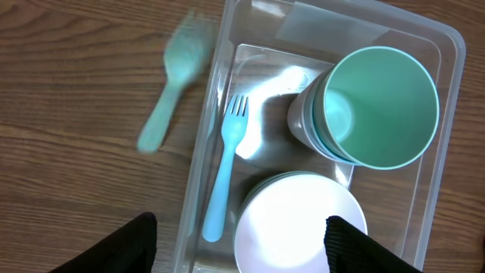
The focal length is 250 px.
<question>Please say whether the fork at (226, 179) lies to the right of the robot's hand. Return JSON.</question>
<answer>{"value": false}</answer>
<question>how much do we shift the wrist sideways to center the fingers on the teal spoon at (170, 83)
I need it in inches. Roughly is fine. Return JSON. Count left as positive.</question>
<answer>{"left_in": 3}</answer>
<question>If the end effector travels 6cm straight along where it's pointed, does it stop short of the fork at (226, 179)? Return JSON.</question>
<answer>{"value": true}</answer>
